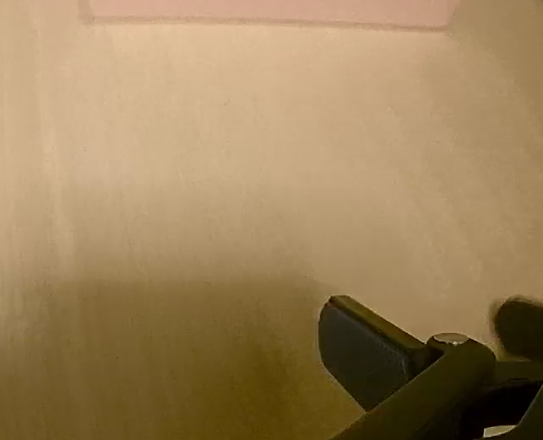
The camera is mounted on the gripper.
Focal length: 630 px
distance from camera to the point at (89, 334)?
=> 166mm
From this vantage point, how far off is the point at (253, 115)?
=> 240mm
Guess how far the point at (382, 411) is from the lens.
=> 85mm
